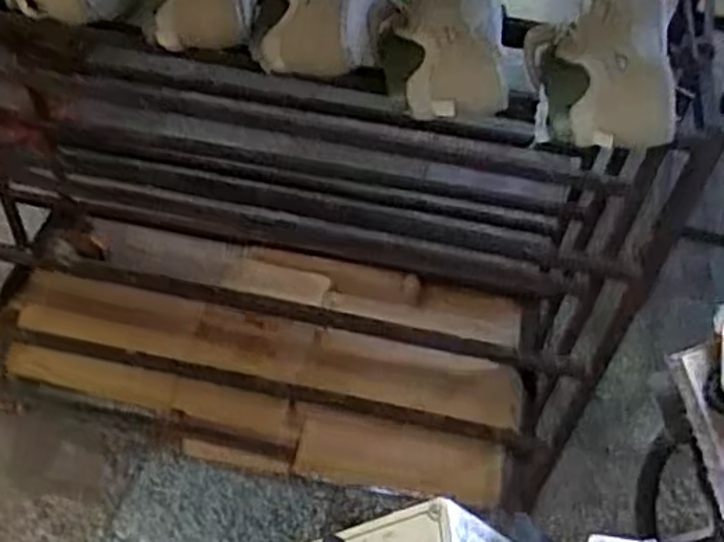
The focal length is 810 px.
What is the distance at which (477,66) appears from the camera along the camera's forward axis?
2.716ft

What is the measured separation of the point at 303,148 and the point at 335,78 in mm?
512

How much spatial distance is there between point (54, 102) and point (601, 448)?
3.910ft

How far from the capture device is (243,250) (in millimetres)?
1842

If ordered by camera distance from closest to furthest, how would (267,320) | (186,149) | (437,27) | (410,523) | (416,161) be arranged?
(410,523) → (437,27) → (416,161) → (186,149) → (267,320)

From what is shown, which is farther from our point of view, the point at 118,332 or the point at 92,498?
the point at 118,332

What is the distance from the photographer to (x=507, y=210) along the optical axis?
137.0 cm

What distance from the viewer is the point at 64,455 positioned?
155.9cm

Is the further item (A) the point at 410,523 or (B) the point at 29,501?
(B) the point at 29,501

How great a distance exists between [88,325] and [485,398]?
84.6 centimetres

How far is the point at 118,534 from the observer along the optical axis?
4.825 feet

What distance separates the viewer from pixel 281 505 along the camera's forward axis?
151.2cm

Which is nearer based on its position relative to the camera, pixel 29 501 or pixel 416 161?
pixel 416 161

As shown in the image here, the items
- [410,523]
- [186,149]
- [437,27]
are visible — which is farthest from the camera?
[186,149]

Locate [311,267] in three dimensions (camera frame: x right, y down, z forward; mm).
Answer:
(-113, -7, 1799)

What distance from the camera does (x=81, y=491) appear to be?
152.4 centimetres

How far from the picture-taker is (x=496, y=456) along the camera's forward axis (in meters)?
1.428

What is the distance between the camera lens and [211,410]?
1.537 meters

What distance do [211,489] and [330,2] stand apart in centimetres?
101.5

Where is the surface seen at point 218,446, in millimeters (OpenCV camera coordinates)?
(-278, 341, 1549)

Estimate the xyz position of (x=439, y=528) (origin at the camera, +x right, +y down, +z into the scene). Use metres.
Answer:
(0.066, 0.221, 0.688)

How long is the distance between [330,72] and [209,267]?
3.643 feet

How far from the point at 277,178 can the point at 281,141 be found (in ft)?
0.371
